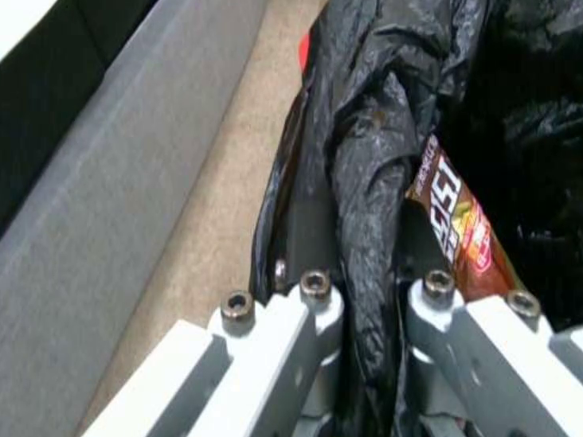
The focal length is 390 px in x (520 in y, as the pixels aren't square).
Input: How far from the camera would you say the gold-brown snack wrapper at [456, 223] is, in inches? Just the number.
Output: 6
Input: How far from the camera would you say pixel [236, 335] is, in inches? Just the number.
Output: 4
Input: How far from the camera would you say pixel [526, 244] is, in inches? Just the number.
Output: 8
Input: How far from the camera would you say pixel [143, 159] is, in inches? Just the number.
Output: 20
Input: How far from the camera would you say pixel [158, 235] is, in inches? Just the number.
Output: 22
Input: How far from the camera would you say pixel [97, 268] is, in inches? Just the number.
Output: 18
